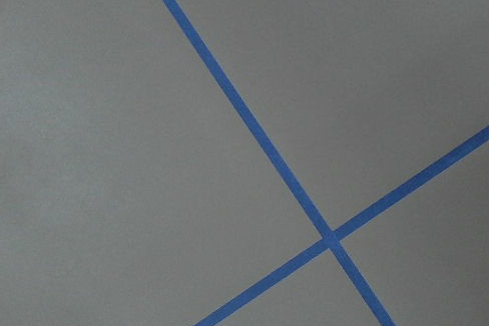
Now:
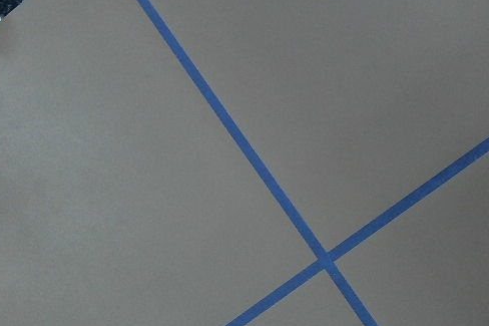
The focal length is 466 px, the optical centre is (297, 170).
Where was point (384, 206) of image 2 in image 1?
[394, 183]
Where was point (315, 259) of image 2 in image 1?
[319, 237]
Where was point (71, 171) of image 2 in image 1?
[60, 139]
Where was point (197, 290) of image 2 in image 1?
[194, 268]
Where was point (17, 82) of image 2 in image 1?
[1, 42]
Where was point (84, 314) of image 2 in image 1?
[73, 291]
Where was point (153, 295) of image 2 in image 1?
[147, 272]
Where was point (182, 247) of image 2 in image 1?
[179, 222]
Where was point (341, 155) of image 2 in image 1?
[350, 129]
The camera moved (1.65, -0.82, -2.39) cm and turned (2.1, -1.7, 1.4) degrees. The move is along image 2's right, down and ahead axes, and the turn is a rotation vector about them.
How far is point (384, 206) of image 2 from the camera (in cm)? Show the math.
Match in image 1: (394, 183)
Lens distortion: small
Without the rotation = (394, 183) rotated by (-2.1, 1.7, -1.4) degrees = (409, 198)
Disparity in x = 409 - 384 = 25 px
Pixels from centre = 409 - 297 = 112 px
Depth = (focal length * move right - pixels from centre * move ahead) / disparity = (466 * 1.65 - 112 * (-2.39)) / 25 = (768.9 - (-267.68)) / 25 = 1036.58 / 25 = 41.5 cm
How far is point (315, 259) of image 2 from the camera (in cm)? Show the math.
Match in image 1: (319, 237)
Lens distortion: small
Without the rotation = (319, 237) rotated by (-2.1, 1.7, -1.4) degrees = (335, 254)
Disparity in x = 335 - 315 = 20 px
Pixels from centre = 335 - 297 = 38 px
Depth = (focal length * move right - pixels from centre * move ahead) / disparity = (466 * 1.65 - 38 * (-2.39)) / 20 = (768.9 - (-90.82)) / 20 = 859.72 / 20 = 43.0 cm
